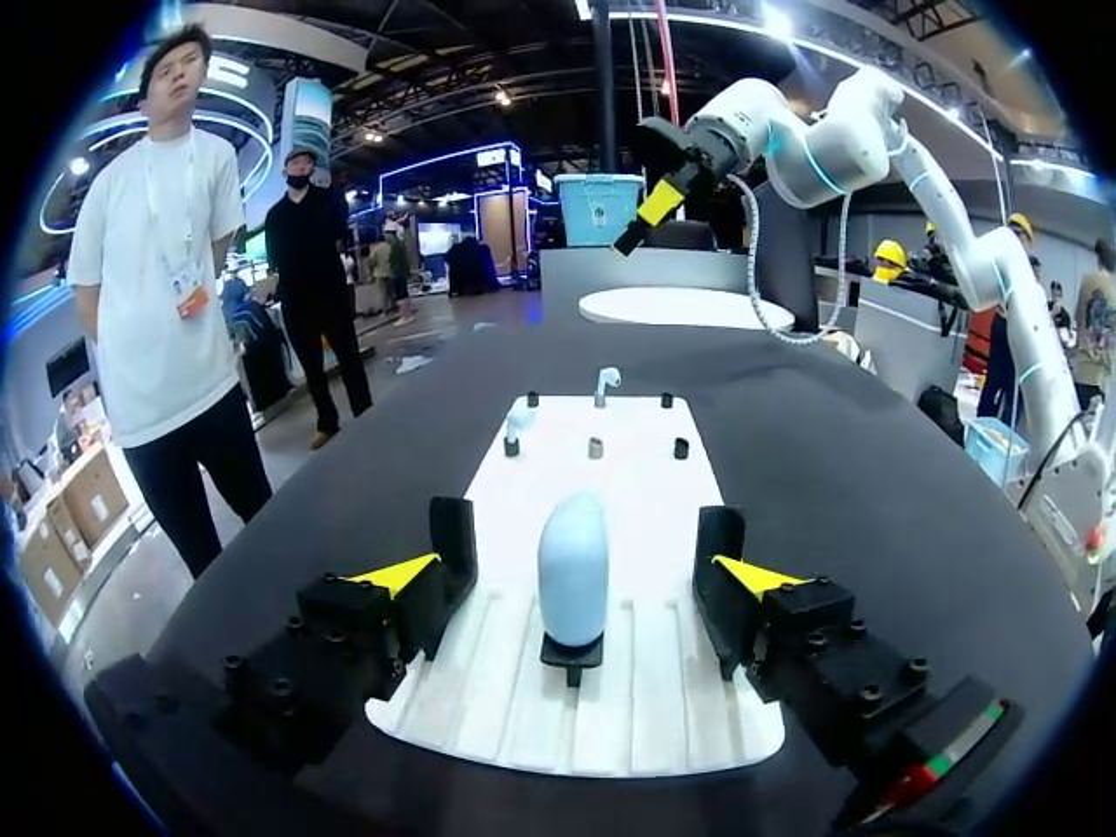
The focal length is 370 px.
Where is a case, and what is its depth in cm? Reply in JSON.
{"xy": [574, 565], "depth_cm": 10.2}
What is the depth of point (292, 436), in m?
1.840
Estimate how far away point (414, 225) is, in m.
5.141
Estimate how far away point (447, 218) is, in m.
5.307
